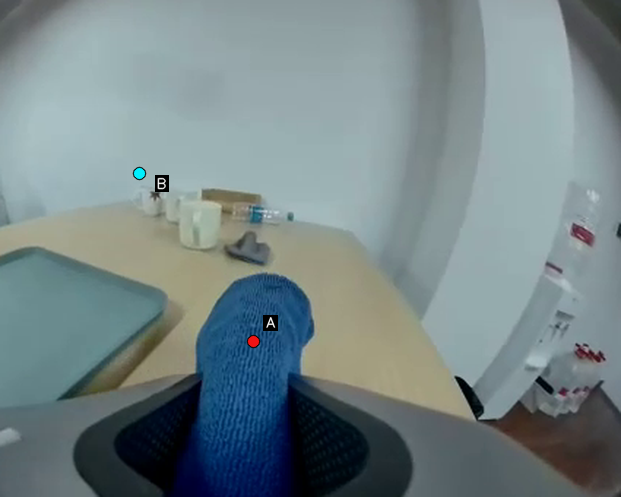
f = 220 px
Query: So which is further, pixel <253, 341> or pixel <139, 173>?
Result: pixel <139, 173>
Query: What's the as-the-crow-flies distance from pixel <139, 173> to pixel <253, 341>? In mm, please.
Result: 1235
